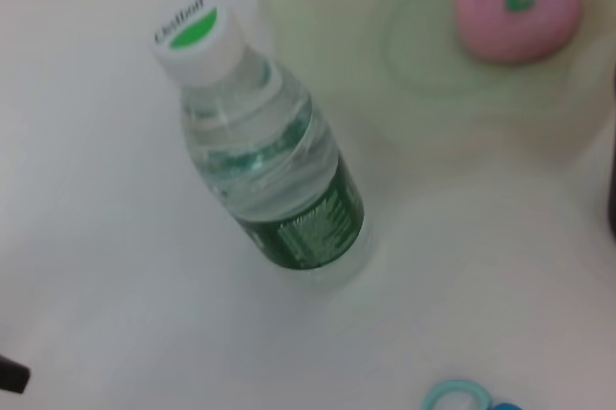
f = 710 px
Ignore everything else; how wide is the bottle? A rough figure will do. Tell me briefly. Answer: 0.06 m or so.
